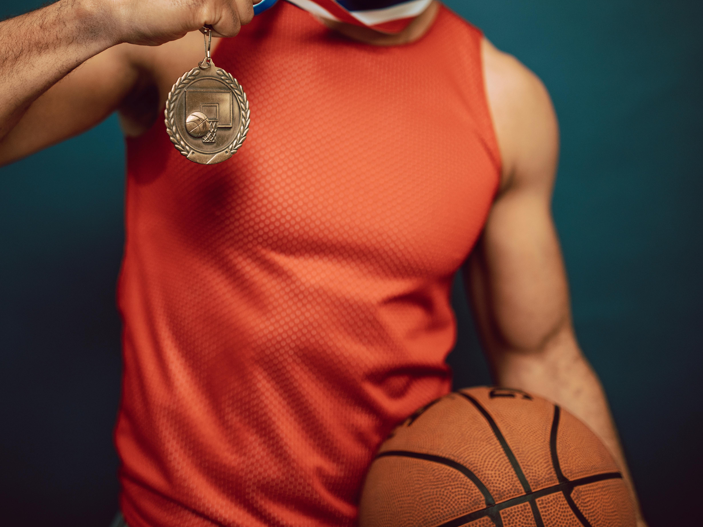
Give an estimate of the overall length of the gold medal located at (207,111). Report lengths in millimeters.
About 100 millimeters.
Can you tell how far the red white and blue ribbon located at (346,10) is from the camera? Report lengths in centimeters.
About 65.9 centimeters.
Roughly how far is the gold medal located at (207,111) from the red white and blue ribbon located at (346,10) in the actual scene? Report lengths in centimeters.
About 19.2 centimeters.
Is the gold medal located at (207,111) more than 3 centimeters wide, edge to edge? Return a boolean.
True
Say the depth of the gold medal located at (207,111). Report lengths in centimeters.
About 54.4 centimeters.
